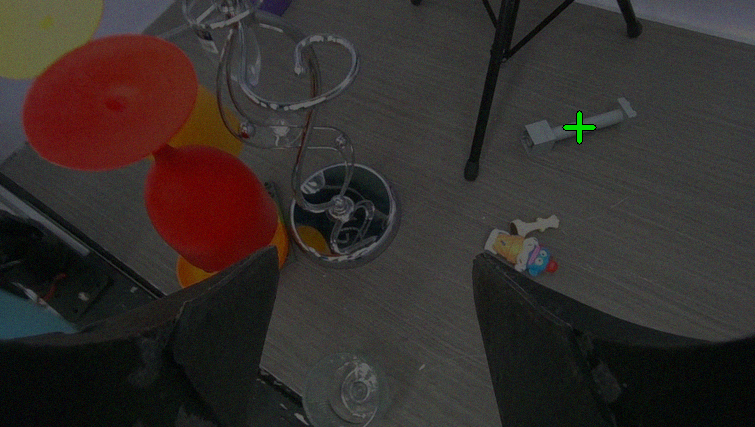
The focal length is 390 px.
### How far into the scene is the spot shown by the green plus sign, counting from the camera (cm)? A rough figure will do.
49

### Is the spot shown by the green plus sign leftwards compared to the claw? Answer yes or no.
no

